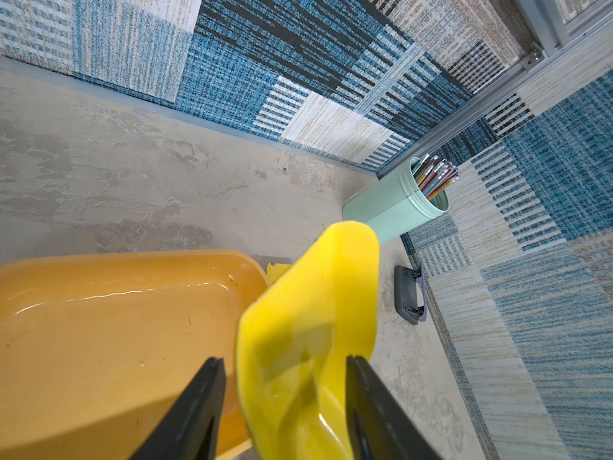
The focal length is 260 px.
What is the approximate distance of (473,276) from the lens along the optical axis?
58.7 cm

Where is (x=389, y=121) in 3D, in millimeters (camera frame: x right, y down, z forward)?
(180, -226, 580)

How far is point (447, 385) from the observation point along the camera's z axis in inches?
20.13

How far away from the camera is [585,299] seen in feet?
1.524

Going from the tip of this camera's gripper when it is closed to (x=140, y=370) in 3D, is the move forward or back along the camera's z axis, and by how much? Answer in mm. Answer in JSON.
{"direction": "forward", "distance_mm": 136}

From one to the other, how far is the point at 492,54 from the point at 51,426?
0.758m

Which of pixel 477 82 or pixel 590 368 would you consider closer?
pixel 590 368

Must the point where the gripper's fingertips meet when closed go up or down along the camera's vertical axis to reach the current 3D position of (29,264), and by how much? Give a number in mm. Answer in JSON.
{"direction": "up", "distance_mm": 24}

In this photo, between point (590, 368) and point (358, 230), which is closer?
point (358, 230)

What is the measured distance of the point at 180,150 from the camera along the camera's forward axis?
361 millimetres

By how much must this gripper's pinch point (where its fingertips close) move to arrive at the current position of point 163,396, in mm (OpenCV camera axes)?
(-127, 98, 139)

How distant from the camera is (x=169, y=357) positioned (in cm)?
25.0

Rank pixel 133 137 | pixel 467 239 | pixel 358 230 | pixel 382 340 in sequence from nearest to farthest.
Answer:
1. pixel 358 230
2. pixel 133 137
3. pixel 382 340
4. pixel 467 239

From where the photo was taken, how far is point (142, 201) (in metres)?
0.298

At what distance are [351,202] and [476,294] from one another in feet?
1.067

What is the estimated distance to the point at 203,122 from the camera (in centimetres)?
42.8

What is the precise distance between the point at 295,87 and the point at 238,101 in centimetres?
10.1

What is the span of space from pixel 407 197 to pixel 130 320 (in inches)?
16.08

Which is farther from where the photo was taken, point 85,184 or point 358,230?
point 85,184

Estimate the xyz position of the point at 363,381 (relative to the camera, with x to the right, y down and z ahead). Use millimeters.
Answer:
(17, 44, 82)

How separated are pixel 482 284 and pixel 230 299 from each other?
530 mm

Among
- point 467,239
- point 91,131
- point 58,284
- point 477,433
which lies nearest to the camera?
point 58,284

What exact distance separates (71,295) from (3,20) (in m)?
0.301

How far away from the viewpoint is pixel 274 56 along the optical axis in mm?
385

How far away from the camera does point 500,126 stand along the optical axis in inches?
22.24

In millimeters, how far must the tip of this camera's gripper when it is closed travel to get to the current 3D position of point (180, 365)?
213

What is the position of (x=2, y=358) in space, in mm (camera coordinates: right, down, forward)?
(-238, 95, 185)
